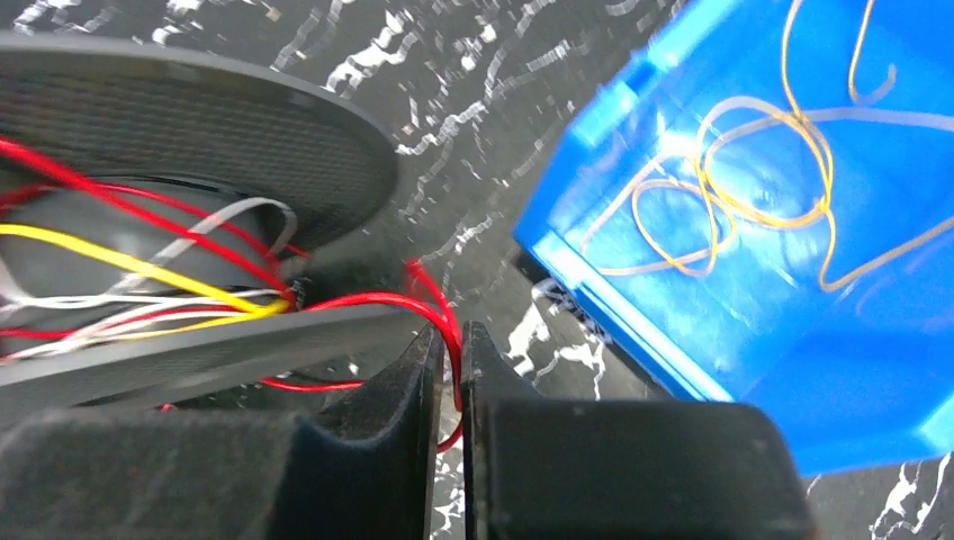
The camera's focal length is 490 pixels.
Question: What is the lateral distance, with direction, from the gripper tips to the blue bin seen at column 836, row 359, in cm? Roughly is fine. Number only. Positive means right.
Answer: 16

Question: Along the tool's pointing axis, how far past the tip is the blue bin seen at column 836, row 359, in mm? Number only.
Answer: 22

